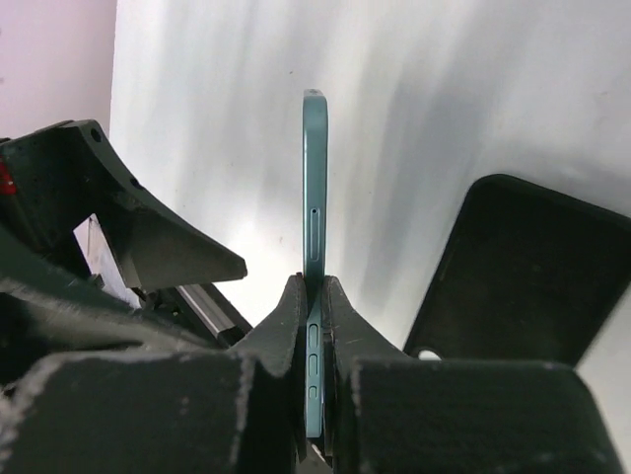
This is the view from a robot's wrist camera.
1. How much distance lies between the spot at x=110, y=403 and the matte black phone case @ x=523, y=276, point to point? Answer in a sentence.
The spot at x=110, y=403 and the matte black phone case @ x=523, y=276 sit about 19.2 centimeters from each other.
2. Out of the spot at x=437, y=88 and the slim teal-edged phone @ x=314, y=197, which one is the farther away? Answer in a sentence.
Checking the spot at x=437, y=88 against the slim teal-edged phone @ x=314, y=197, the farther from the camera turns out to be the spot at x=437, y=88.
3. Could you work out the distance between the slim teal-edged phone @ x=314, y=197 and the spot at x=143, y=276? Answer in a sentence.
The real-world distance between the slim teal-edged phone @ x=314, y=197 and the spot at x=143, y=276 is approximately 15.9 centimeters.
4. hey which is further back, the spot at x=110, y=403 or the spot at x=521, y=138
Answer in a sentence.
Measured from the camera, the farther of the spot at x=110, y=403 and the spot at x=521, y=138 is the spot at x=521, y=138.
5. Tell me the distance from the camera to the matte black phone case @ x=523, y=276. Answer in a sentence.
The photo places the matte black phone case @ x=523, y=276 at a depth of 18.5 centimeters.
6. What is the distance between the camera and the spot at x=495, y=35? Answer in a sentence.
The spot at x=495, y=35 has a depth from the camera of 18.0 centimeters.
